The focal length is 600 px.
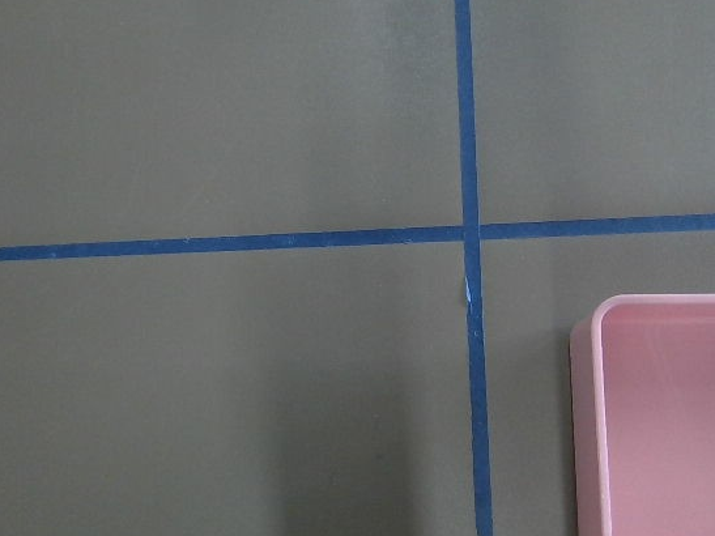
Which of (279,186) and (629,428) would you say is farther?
(279,186)

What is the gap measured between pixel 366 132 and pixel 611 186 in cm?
16.1

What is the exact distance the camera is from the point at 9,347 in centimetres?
42.8

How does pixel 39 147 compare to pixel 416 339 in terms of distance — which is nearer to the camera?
pixel 416 339

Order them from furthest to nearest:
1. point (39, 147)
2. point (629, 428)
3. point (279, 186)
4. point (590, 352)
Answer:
point (39, 147) > point (279, 186) > point (629, 428) > point (590, 352)

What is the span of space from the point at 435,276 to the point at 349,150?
0.335 ft

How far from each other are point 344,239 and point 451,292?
0.078m

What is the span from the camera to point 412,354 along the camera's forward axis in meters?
0.385

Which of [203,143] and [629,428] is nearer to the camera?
[629,428]

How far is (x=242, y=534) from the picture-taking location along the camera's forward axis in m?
0.391

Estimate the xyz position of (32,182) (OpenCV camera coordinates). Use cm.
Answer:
(-23.3, -6.1, 43.7)

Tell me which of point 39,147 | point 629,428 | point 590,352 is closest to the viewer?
point 590,352

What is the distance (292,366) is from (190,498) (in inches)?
4.24

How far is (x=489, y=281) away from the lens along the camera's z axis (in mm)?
382

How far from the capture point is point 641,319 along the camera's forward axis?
0.363 meters

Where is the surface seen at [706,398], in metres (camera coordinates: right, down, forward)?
(0.207, 0.077, 0.355)

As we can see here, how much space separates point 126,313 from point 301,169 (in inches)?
6.08

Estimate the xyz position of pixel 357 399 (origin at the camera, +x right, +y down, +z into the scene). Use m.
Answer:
(0.000, 0.084, 0.388)

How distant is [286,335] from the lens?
15.71 inches

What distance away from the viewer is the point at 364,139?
0.403m

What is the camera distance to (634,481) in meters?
0.357

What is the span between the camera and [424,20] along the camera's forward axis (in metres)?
0.405

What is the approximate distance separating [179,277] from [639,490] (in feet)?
1.045
